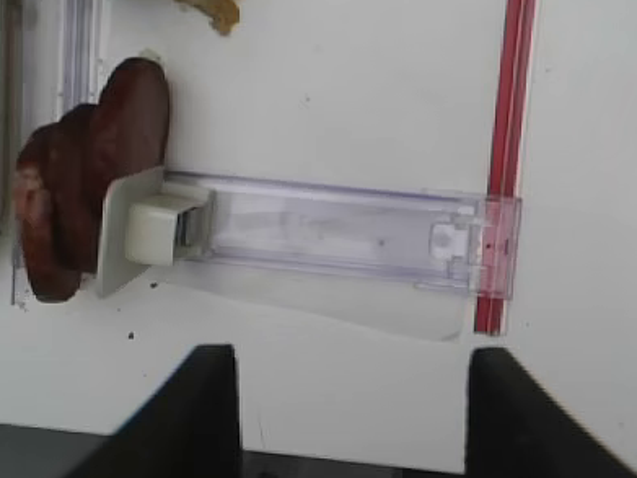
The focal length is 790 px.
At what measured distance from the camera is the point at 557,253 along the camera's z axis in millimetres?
296

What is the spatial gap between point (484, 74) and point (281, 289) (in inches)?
4.42

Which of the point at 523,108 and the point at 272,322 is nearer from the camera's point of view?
the point at 523,108

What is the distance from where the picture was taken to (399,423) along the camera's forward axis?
314mm

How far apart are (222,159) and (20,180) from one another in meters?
0.08

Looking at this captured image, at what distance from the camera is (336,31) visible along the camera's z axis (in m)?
0.29

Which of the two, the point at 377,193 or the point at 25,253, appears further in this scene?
the point at 377,193

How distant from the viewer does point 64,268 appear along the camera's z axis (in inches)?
10.42

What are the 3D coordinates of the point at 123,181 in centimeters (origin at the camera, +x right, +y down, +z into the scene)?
(-6.1, -1.8, 25.3)

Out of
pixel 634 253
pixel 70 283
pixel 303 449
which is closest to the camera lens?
pixel 70 283

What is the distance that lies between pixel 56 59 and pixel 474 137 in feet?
0.53

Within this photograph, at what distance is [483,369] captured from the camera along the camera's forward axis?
10.9 cm

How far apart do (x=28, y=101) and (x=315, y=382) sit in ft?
0.51

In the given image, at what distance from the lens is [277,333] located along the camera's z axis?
1.028ft

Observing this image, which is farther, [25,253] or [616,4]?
[616,4]

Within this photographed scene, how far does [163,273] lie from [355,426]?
0.10m

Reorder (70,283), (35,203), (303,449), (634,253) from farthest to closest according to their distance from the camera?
1. (303,449)
2. (634,253)
3. (70,283)
4. (35,203)

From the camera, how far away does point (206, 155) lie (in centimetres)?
30.3

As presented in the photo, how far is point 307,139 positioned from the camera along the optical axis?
0.30 metres

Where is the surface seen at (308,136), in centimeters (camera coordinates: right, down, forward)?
(-0.4, -3.9, 29.8)

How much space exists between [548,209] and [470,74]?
5.8 cm

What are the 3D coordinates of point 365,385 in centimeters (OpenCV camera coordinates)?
(1.9, 5.7, 31.3)

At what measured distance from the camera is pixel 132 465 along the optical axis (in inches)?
3.42
